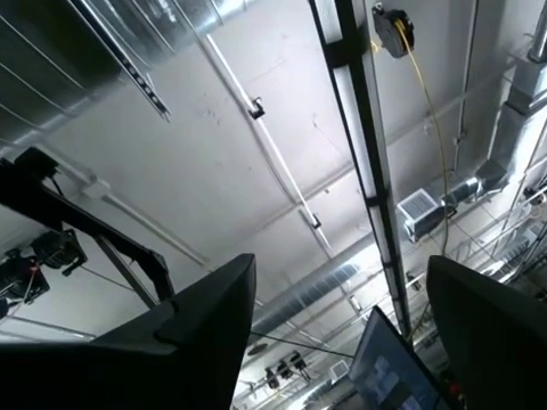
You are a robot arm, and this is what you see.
Between the surface at (30, 63) and the surface at (220, 180), the nearer to the camera turns out to be the surface at (30, 63).
The surface at (107, 318) is at a depth of 3.38 metres.
Looking at the surface at (409, 262) and the surface at (259, 252), the one further back is the surface at (409, 262).
The surface at (106, 204) sits 2.65 metres from the camera.
The camera sees the surface at (538, 210) at a depth of 5.33 metres.
